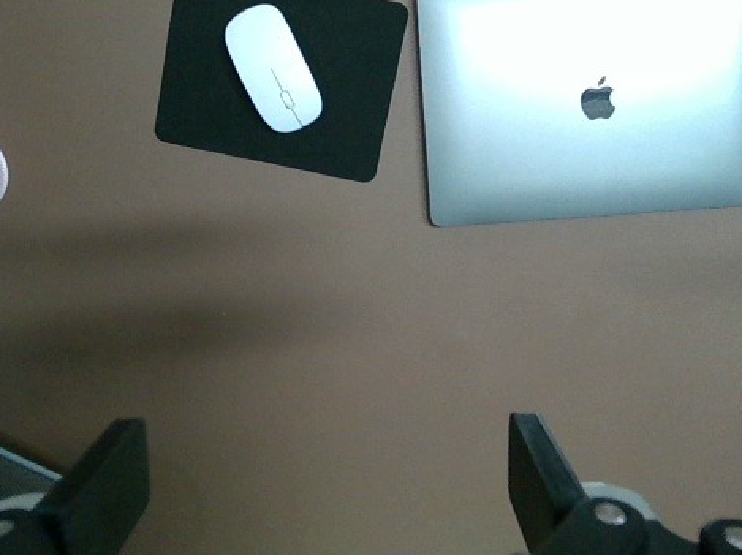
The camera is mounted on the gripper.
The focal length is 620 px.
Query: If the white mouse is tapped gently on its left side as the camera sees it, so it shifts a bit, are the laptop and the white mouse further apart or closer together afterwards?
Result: closer together
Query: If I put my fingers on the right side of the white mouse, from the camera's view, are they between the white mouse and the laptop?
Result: yes
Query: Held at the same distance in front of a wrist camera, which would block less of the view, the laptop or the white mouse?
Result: the white mouse
